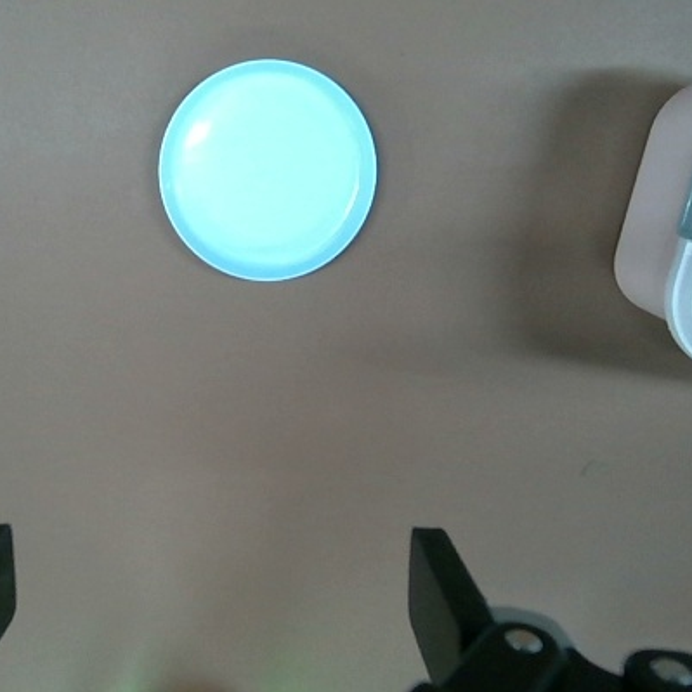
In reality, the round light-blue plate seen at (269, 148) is 18.4 centimeters wide.
